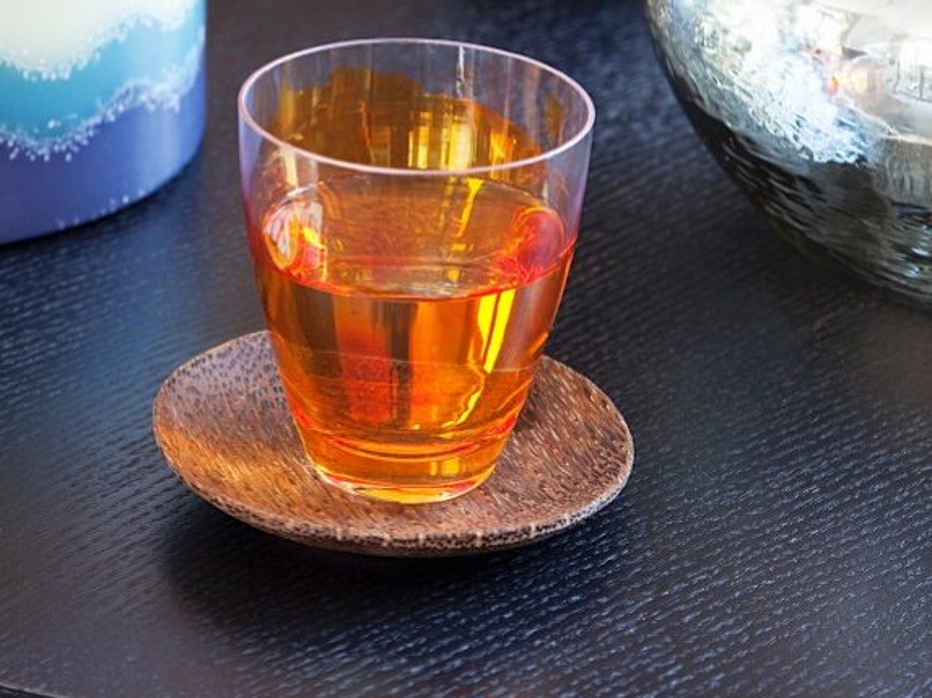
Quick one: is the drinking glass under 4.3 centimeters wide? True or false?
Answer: False
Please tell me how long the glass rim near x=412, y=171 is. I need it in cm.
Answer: 7.9
